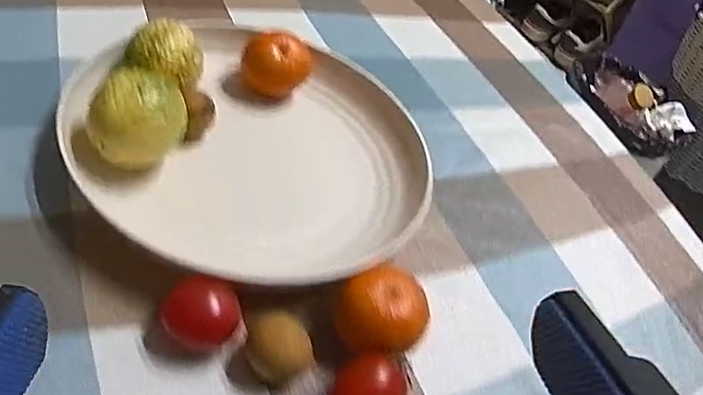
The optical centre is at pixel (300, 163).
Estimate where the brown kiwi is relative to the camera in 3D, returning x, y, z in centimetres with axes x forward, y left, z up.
[24.6, 0.5, -9.7]
